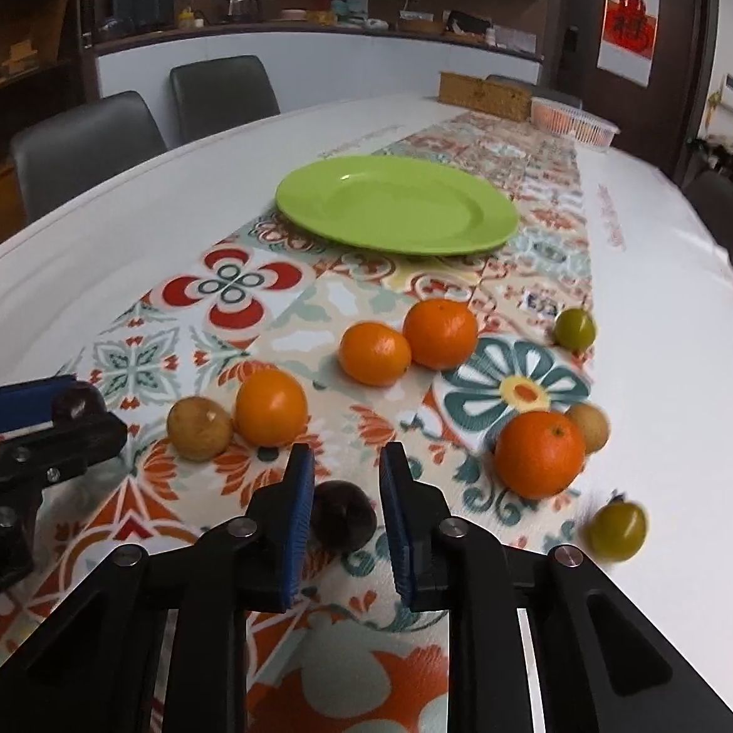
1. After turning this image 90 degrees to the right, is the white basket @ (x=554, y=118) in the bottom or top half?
bottom
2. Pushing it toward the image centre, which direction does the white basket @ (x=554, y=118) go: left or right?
left
